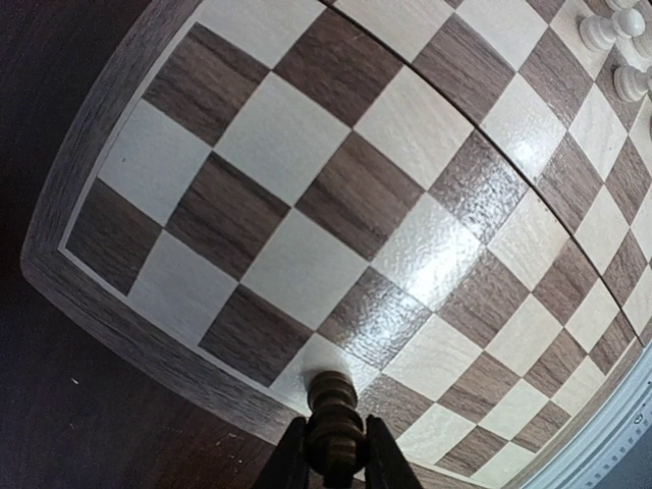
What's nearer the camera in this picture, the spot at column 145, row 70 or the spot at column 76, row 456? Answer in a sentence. Pretty sure it's the spot at column 145, row 70.
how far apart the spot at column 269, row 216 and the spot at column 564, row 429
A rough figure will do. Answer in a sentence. That's roughly 193 millimeters.
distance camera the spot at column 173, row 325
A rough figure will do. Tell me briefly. 110 millimeters, roughly.
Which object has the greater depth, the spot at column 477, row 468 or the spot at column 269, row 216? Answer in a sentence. That's the spot at column 477, row 468.
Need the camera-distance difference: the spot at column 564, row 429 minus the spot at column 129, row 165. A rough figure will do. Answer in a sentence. It's 53 millimeters farther away.
